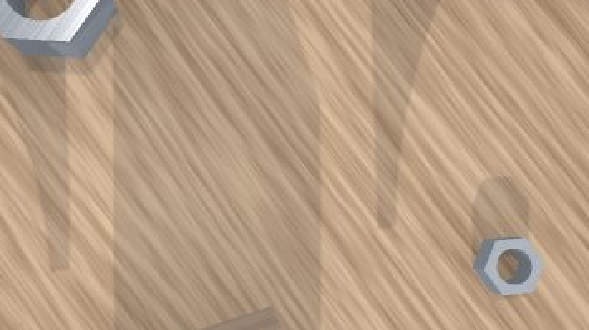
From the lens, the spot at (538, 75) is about 185 millimeters away.
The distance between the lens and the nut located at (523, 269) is 175 millimeters.
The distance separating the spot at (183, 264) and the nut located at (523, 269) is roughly 104 millimeters.
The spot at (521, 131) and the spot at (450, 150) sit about 24 millimeters from each other.
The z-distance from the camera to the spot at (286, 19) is 178 millimeters.
